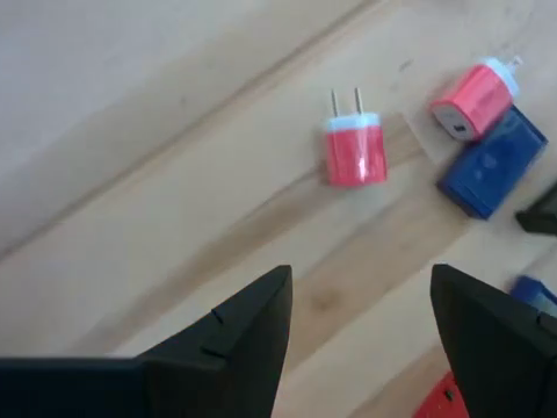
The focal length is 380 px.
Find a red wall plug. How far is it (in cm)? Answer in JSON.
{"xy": [355, 148], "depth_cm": 18.3}
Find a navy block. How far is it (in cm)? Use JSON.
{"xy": [492, 161], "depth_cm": 20.7}
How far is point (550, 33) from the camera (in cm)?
22.6
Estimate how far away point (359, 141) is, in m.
0.18
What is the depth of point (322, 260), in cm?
21.2
